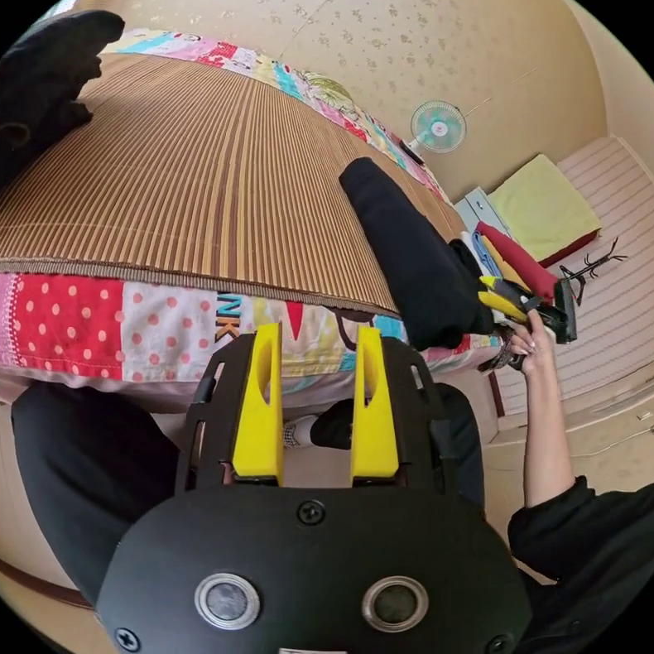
**please estimate depth for point (431,247)**
35.8 centimeters

**Give the depth of point (196,138) relative to the camera.**
29.0 centimeters

**What is the depth value of point (379,467)?**
6.1 centimeters

**what is distance of point (252,248) to the camera**
27.8 centimeters

**I want to know how far point (388,228) is from the camera.**
40.8 centimeters

**Are the camera and point (246,176) separated by more than 52 centimeters?**
no

